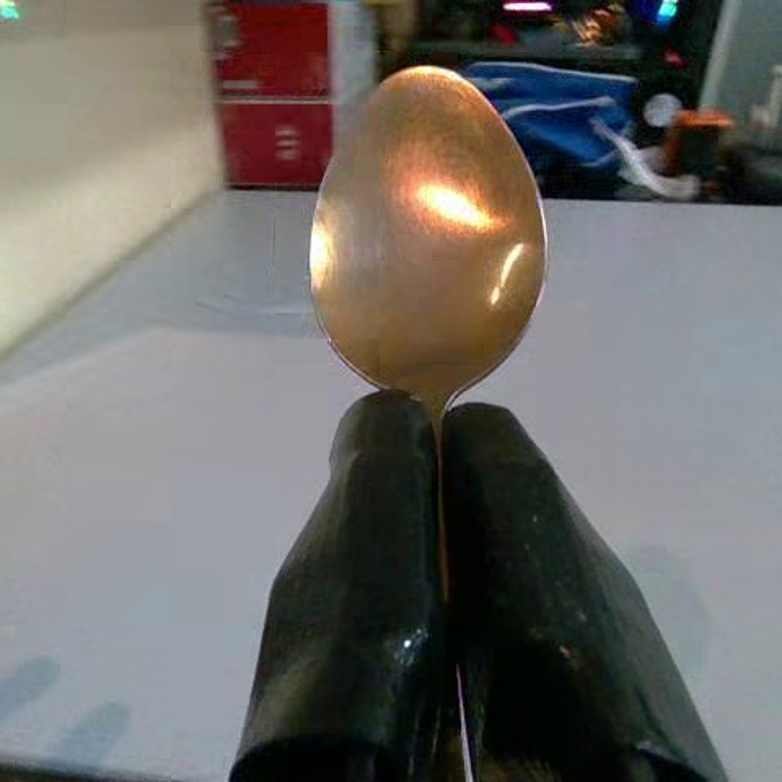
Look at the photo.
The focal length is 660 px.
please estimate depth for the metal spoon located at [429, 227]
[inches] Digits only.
4.5
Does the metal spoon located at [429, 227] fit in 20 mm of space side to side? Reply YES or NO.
NO
